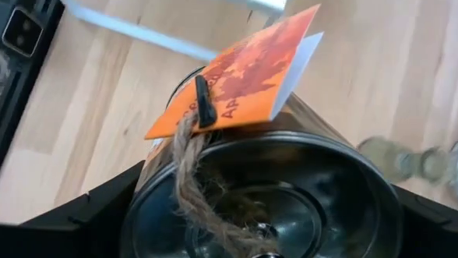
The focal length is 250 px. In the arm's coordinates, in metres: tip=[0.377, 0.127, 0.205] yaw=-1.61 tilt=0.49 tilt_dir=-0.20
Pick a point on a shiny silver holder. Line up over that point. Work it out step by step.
Shiny silver holder: pixel (269, 202)
Where the gripper would land: (245, 173)
Offset right in the image ≈ 0.001 m
Offset up in the image ≈ -0.007 m
Image right, in the arm's axes = (cos(yaw), sin(yaw)) = (cos(-1.61), sin(-1.61)) = (-0.039, -0.999)
Image up, in the arm's axes = (-sin(yaw), cos(yaw)) = (0.999, -0.039)
Move = offset right × image right + offset up × image up = 0.001 × (-0.039, -0.999) + (-0.007) × (0.999, -0.039) = (-0.007, -0.001) m
Target = tip + move = (0.377, 0.127) + (-0.007, -0.001) = (0.370, 0.126) m
Distance to move = √((-0.007)² + (-0.001)²) = 0.007 m
Already lined up (within 0.02 m)? 0.007 < 0.02, so yes
